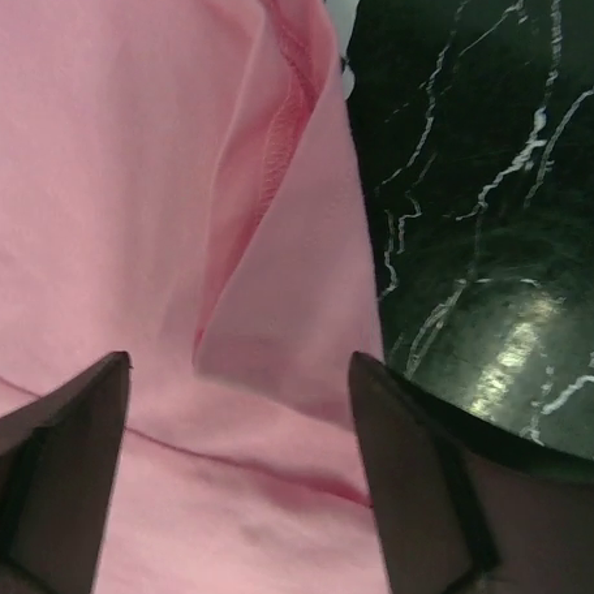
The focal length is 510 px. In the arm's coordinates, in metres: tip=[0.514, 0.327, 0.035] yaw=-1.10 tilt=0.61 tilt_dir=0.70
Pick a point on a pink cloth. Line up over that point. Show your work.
Pink cloth: pixel (124, 169)
Going straight down, the gripper lands at: (246, 343)
Gap right in the image ≈ -0.038 m
Gap up in the image ≈ 0.054 m
Image right, in the arm's axes = (cos(yaw), sin(yaw)) = (cos(-1.10), sin(-1.10)) = (0.454, -0.891)
Image up, in the arm's axes = (-sin(yaw), cos(yaw)) = (0.891, 0.454)
Move = gap right × image right + gap up × image up = -0.038 × (0.454, -0.891) + 0.054 × (0.891, 0.454) = (0.031, 0.058) m
New position = tip + move = (0.514, 0.327) + (0.031, 0.058) = (0.545, 0.385) m
Length of the move = √(0.031² + 0.058²) = 0.066 m
Lined up before the move (within 0.02 m)? 0.066 ≥ 0.02, so no
